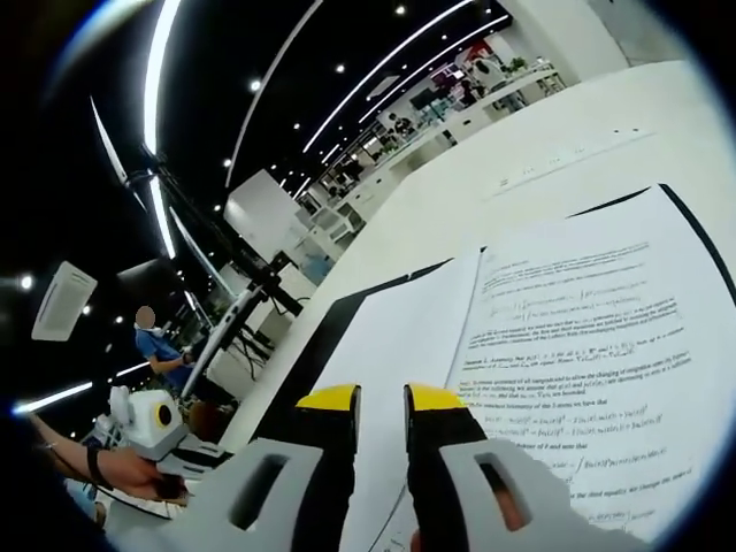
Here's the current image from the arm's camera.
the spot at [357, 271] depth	0.467 m.
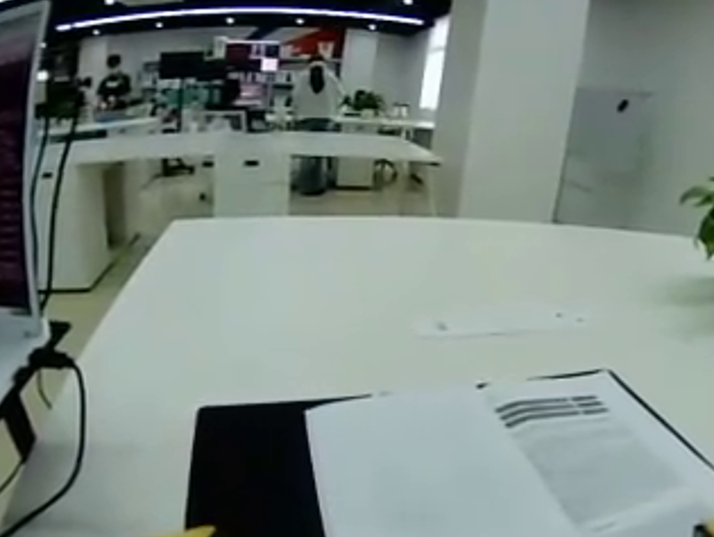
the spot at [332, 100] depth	4.575 m.
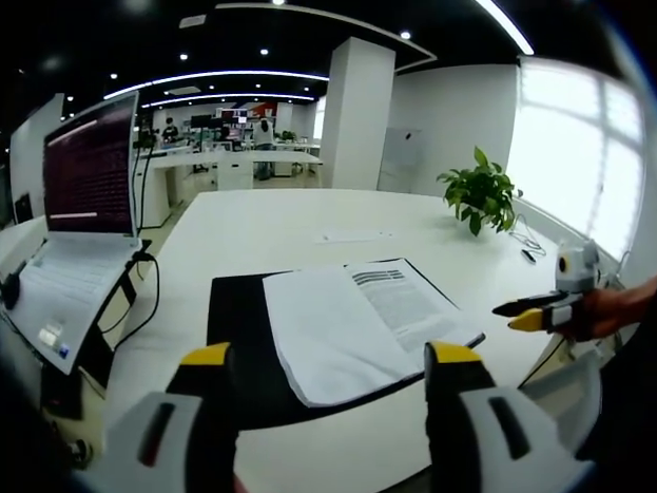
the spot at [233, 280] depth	0.436 m.
